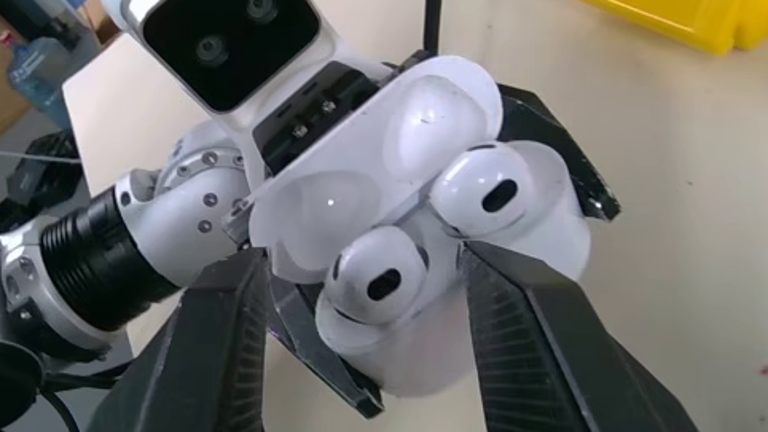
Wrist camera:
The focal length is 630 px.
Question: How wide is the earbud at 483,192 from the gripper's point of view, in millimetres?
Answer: 20 millimetres

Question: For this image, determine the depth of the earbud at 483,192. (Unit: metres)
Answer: 0.121 metres

